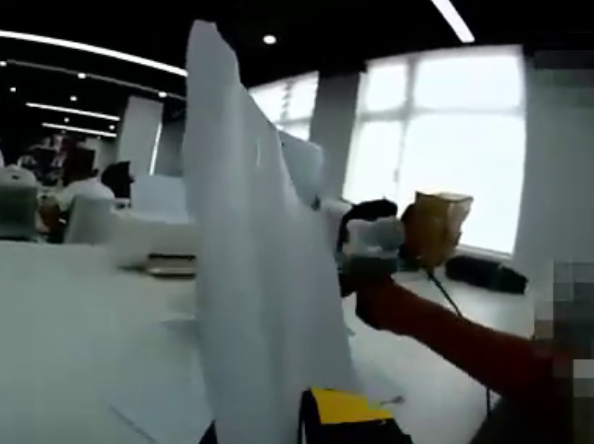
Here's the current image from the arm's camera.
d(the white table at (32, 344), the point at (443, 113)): 3.2 meters
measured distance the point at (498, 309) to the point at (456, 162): 1.9 meters
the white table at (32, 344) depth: 0.3 meters
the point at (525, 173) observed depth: 2.2 meters
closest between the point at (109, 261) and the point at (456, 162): the point at (109, 261)
